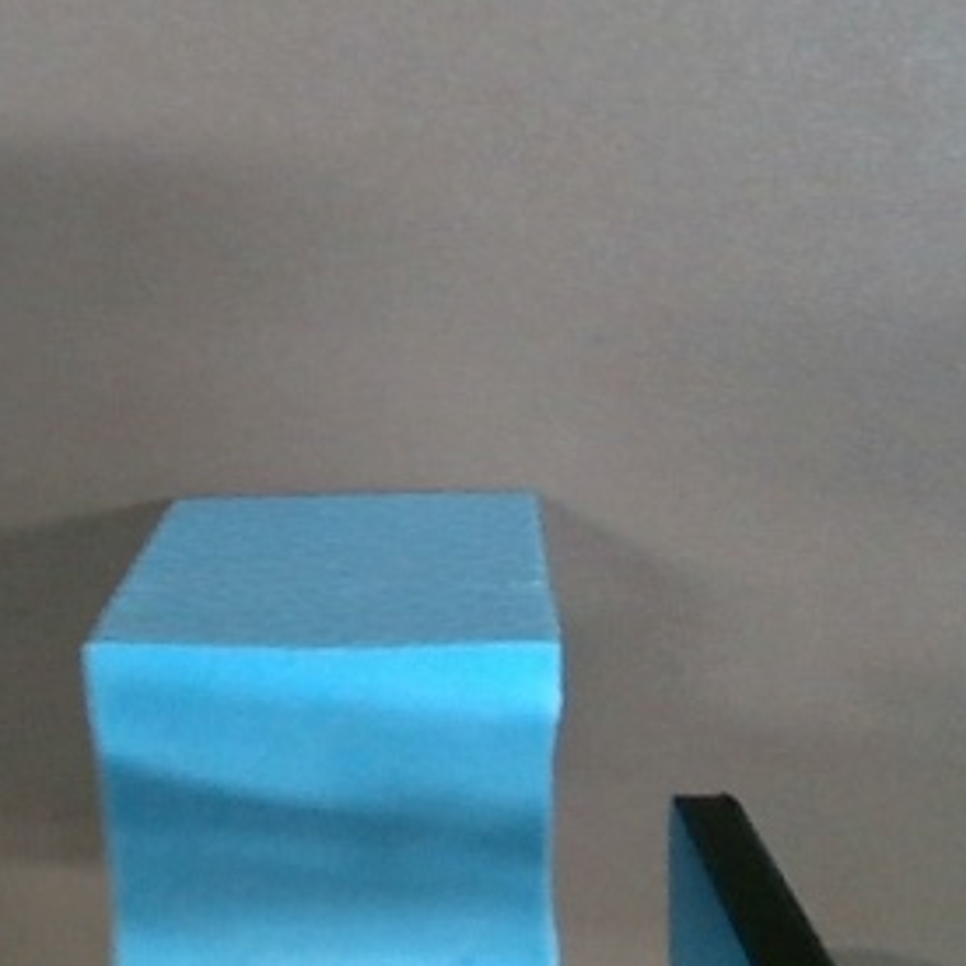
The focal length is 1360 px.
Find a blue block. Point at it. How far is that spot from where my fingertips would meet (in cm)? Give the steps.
Where the fingertips would meet: pixel (273, 831), depth ≈ 16.4 cm
Blue block: pixel (327, 673), depth ≈ 15.7 cm
Ahead = object depth − fingertip depth = 15.7 − 16.4 = -0.7 cm
Right of the fingertips ≈ 0.7 cm
Down from the fingertips ≈ -2.1 cm
Distance = √(ahead² + right² + down²) = √((-0.7)² + 0.7² + (-2.1)²) = 2.3 cm
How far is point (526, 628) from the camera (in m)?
0.159
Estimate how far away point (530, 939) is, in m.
0.161
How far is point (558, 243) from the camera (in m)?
0.209
